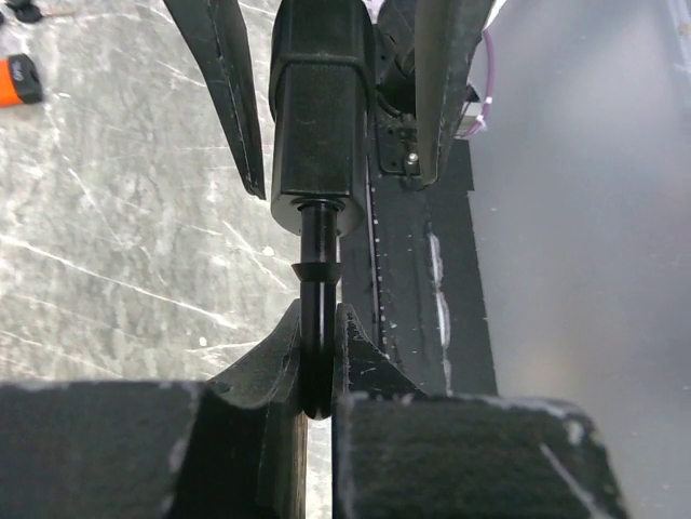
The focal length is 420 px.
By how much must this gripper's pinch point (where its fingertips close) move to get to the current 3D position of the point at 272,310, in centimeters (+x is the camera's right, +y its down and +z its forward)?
(-6.4, 3.0, 26.4)

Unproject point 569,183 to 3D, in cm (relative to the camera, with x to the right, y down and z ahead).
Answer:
(27.9, -9.8, 51.9)

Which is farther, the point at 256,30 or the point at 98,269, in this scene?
the point at 256,30

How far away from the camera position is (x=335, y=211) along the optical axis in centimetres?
11.2

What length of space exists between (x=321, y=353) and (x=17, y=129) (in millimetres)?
466

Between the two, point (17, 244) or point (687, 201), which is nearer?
point (17, 244)

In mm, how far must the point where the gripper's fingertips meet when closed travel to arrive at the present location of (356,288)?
289

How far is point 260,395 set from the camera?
72 millimetres

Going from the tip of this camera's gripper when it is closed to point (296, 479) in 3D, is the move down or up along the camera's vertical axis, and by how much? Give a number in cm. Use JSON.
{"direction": "down", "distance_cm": 2.1}

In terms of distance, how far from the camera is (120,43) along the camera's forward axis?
1.488 feet

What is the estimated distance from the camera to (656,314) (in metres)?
0.497

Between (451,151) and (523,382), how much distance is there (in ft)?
0.879

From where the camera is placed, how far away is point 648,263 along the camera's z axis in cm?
51.3

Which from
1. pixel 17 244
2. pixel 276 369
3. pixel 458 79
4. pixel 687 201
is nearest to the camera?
pixel 276 369

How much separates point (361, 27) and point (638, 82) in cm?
65.6

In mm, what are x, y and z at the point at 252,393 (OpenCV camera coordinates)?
(-16, 23, 73)

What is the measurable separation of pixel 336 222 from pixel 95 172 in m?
0.394

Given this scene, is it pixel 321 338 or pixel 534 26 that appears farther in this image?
pixel 534 26

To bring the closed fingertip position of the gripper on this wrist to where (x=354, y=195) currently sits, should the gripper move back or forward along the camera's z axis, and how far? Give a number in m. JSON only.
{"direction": "back", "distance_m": 0.042}

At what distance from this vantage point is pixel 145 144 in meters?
0.430

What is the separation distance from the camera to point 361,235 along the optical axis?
1.488ft

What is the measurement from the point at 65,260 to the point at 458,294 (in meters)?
0.387

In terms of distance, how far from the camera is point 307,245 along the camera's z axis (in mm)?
109

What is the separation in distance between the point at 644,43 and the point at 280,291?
25.38 inches

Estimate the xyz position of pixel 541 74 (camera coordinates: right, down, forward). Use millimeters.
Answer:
(262, -250, 557)

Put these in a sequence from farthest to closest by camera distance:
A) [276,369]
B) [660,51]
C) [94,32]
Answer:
[660,51], [94,32], [276,369]

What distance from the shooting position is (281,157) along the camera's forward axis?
0.353 feet
